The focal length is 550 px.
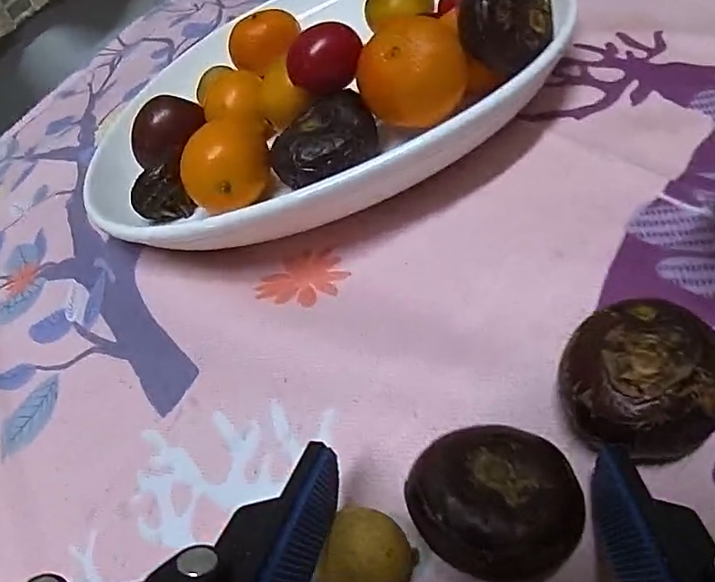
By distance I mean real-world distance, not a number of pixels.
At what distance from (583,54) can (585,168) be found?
8.9cm

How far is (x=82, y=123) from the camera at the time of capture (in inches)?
15.46

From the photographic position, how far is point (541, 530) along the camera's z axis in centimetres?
9.7

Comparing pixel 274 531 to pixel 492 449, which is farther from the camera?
pixel 492 449

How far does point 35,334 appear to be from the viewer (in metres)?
0.242

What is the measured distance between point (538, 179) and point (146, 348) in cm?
15.7

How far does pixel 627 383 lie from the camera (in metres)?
0.108

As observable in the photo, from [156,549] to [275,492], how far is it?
0.146 ft

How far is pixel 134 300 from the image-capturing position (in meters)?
0.219

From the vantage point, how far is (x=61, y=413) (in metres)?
0.199

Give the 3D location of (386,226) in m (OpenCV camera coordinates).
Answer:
(0.010, -0.023, 0.194)

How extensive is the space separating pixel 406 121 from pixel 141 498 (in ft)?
0.519

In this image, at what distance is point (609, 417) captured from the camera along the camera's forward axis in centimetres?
10.7

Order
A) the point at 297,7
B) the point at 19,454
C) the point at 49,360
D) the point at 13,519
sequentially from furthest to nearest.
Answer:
the point at 297,7 → the point at 49,360 → the point at 19,454 → the point at 13,519

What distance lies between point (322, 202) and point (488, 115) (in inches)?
2.34

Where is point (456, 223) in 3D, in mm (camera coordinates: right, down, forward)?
(33, -23, 183)

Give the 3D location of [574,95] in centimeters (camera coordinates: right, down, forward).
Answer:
(8.7, -8.3, 20.8)

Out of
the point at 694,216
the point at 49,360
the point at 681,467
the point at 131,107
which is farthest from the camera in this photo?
the point at 131,107

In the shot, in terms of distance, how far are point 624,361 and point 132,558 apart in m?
0.150

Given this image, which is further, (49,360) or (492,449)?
(49,360)

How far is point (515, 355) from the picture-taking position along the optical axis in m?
0.144

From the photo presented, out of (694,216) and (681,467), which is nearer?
(681,467)

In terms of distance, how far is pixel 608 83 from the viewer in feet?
0.678
